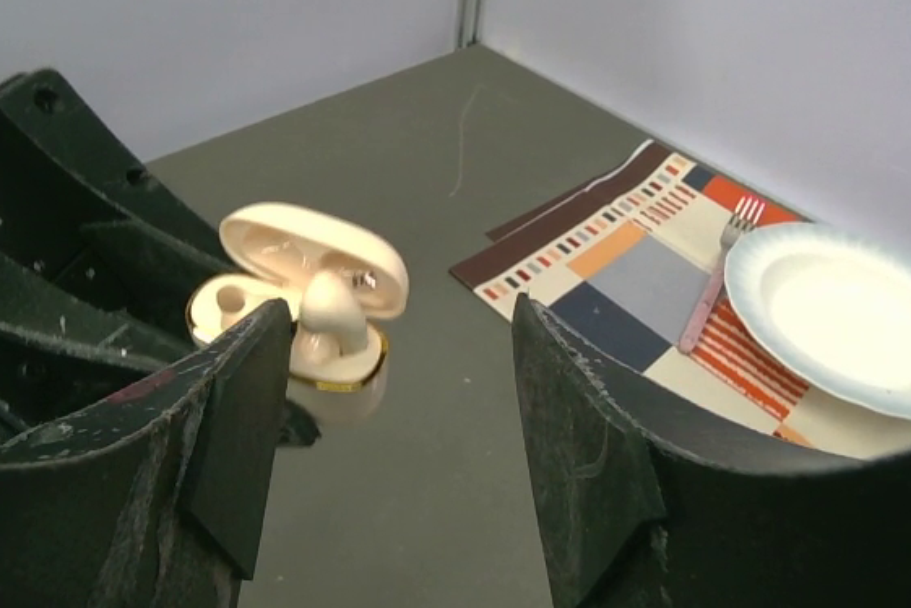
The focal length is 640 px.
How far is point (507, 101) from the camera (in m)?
0.798
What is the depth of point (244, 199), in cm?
62.5
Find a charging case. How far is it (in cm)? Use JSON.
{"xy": [283, 244], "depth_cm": 16.5}
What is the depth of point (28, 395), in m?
0.172
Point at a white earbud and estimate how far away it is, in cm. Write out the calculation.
Location: (333, 325)
Endpoints: (330, 272), (330, 360)
Size in pixels = 360 - 272 = 88 px
Actual size ≈ 2.1 cm
Depth = focal length × actual size / size in pixels = 640 × 2.1 / 88 = 15.3 cm
